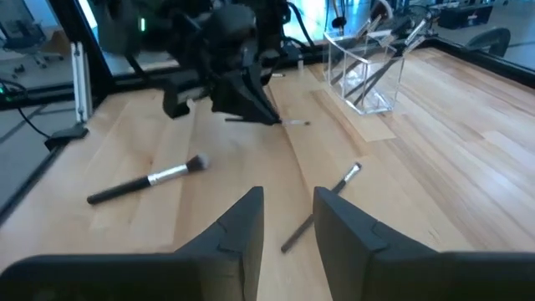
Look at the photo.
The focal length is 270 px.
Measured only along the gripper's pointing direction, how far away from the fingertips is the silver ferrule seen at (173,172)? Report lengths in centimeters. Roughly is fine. 20 cm
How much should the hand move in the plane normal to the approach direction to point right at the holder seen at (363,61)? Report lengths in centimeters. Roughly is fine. 12 cm right; 4 cm up
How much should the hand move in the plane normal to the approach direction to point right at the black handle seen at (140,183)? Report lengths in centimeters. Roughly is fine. 16 cm left; 9 cm down
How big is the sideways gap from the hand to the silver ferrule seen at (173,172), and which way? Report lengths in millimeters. 121 mm left
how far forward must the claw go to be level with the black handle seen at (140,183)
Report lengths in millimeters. 184 mm
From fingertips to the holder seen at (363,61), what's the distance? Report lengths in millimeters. 312 mm
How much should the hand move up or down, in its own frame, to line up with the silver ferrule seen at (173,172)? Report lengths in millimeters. 81 mm down
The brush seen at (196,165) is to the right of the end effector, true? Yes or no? no
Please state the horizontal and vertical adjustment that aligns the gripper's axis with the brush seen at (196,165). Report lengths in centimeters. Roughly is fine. 9 cm left; 8 cm down
